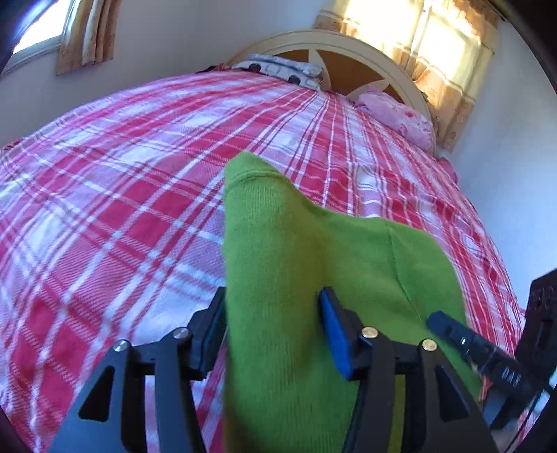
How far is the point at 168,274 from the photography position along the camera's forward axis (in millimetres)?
138

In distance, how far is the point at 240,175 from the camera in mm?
155

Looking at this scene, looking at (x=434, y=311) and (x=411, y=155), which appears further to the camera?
(x=411, y=155)

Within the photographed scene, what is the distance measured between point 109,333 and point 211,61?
6.747 feet

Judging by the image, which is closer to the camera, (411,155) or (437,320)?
(437,320)

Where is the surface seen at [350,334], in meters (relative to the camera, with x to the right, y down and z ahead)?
(0.032, 0.040, 0.076)

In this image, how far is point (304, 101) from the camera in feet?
2.23

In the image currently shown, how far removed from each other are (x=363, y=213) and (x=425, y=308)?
0.17 meters

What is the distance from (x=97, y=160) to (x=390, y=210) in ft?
1.41

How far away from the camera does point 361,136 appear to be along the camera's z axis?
0.56 m

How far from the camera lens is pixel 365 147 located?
19.29 inches

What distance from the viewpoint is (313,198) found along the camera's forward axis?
252 mm

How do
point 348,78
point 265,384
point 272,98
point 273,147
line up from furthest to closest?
point 348,78 > point 272,98 > point 273,147 > point 265,384

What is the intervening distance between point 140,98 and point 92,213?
43.5 cm

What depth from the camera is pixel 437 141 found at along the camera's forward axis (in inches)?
50.96

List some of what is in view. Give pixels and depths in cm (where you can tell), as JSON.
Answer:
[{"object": "red plaid bedspread", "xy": [122, 195], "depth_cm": 17.1}, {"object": "headboard", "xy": [334, 48]}]

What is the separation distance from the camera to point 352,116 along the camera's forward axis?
31.07 inches

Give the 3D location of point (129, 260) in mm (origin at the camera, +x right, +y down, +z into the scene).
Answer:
(-107, 18, 133)
